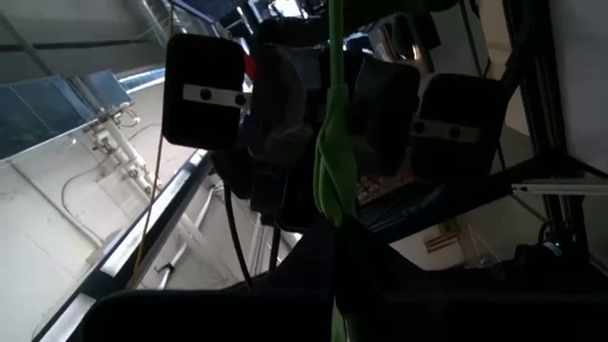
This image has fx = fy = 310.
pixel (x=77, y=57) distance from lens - 291 centimeters.
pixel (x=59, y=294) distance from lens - 193 centimeters.
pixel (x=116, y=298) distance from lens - 3 centimeters.
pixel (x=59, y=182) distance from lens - 226 centimeters.
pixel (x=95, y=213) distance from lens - 242 centimeters.
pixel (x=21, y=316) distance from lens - 171 centimeters.
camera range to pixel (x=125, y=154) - 259 centimeters.
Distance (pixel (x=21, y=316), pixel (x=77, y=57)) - 232 centimeters.
